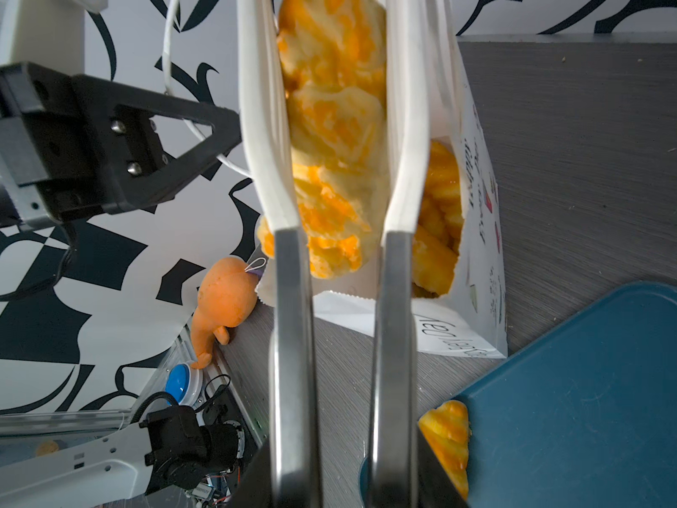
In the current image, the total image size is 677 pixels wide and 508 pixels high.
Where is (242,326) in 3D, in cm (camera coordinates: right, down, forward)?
(-19.1, 13.6, 57.2)

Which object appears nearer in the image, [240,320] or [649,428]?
[649,428]

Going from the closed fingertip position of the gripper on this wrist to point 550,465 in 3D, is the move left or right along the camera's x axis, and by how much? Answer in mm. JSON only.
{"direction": "right", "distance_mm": 195}

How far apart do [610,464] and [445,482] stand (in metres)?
0.294

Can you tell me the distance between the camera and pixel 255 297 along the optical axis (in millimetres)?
539

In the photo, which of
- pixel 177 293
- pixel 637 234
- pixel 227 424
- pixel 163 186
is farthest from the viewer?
pixel 177 293

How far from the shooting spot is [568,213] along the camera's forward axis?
0.320 m

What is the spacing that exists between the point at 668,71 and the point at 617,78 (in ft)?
0.139

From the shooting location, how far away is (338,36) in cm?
10.2

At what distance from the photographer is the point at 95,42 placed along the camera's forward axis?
1.361 ft

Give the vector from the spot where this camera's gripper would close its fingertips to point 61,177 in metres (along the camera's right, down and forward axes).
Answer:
(-0.139, -0.087, 0.052)

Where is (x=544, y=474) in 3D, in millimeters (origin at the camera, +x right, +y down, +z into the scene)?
(190, 191, 255)

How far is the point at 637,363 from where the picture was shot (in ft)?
0.808

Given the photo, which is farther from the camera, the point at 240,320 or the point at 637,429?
the point at 240,320

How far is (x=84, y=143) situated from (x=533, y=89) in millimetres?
502

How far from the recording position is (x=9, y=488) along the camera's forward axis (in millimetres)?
279

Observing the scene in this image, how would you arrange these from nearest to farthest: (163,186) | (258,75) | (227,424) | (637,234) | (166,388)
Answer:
(258,75)
(163,186)
(637,234)
(227,424)
(166,388)

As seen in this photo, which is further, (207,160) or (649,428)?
(649,428)

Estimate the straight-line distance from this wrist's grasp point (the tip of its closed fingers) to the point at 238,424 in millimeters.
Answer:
469

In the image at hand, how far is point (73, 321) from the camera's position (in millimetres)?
541

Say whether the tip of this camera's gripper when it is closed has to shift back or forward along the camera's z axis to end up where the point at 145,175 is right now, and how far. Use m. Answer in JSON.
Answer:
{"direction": "forward", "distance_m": 0.078}

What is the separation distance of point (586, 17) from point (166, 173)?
0.543 metres

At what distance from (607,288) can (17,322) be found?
2.763 feet

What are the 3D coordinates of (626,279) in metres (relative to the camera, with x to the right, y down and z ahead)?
(0.284, 0.024, 0.273)

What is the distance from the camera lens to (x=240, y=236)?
2.222 feet

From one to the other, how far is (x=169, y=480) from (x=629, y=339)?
0.532 meters

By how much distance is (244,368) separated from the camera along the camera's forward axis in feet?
1.739
